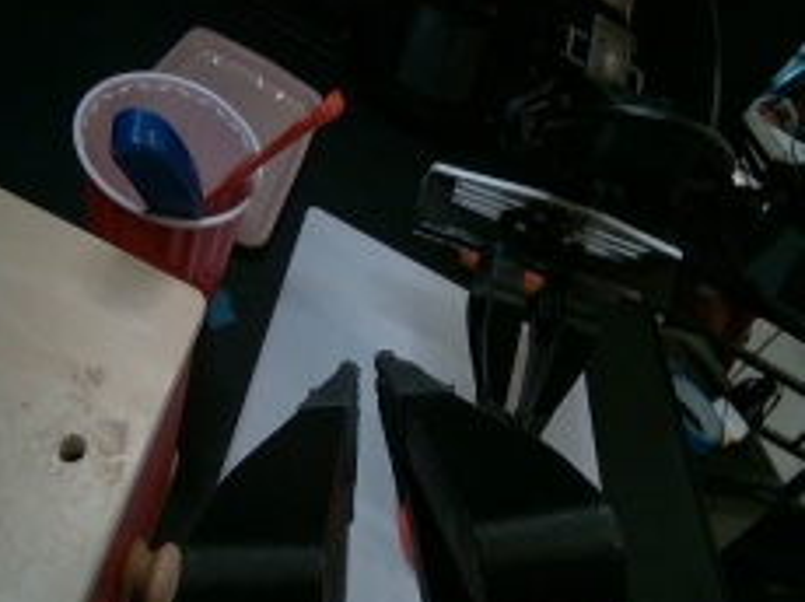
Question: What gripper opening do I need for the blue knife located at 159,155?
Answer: About 2.7cm across.

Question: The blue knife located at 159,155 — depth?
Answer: Around 21.4cm.

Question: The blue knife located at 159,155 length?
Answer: My estimate is 5.4cm.

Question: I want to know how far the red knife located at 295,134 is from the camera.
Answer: Around 24.6cm.

